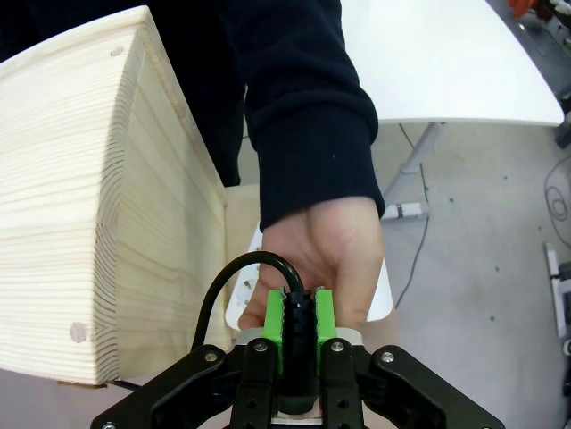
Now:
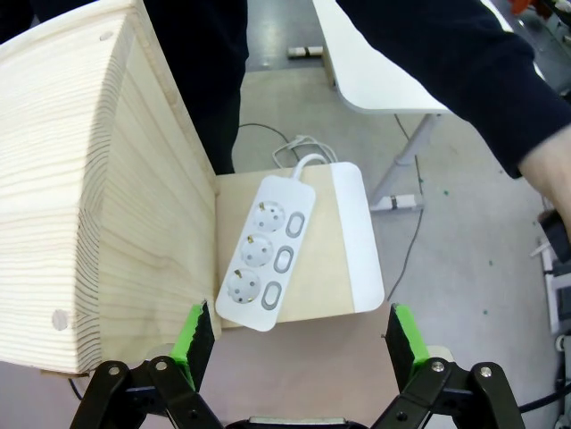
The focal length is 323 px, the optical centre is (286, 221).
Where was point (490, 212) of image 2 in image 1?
[495, 218]
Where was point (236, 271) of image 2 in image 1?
[246, 282]
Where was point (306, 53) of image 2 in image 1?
hidden
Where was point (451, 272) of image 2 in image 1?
[457, 279]
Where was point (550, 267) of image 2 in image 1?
[556, 272]
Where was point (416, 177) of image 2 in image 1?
[421, 185]
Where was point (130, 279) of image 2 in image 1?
[145, 291]
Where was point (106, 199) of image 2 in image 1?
[121, 214]
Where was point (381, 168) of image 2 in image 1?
[386, 177]
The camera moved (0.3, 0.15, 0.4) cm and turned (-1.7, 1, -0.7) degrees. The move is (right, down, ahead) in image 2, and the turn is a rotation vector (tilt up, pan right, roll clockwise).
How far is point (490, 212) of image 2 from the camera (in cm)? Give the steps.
Match in image 1: (495, 218)
Lens distortion: too large to triangulate
Estimated depth ≈ 142.8 cm
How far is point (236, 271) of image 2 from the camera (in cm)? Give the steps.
Match in image 1: (246, 282)
Lens distortion: small
Without the rotation = (246, 282) rotated by (1.7, -1, 0.7) degrees = (240, 272)
Shift in x = 240 - 236 = 4 px, too small to triangulate
Estimated depth ≈ 35.3 cm
